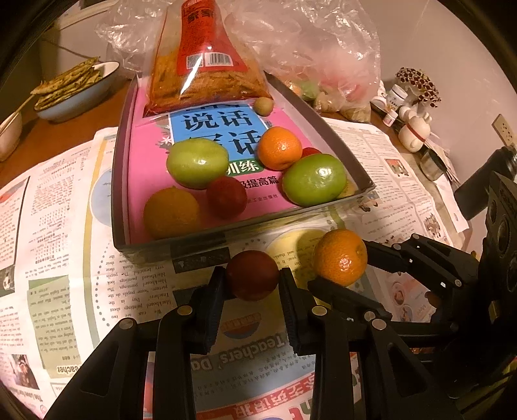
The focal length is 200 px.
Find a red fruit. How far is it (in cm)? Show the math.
Location: (226, 196)
Opposite edges: (222, 176), (231, 217)
Span in the image = √((231 - 222)² + (217 - 176)²) = 42 px
Real span ≈ 3.0 cm
Distance = focal length · real span / span in the image = 200 · 3.0 / 42 = 14.3 cm
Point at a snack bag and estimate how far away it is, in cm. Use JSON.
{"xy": [202, 64], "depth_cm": 18.1}
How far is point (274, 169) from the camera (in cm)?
18.0
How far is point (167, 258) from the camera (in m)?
0.129
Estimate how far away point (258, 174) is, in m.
0.182
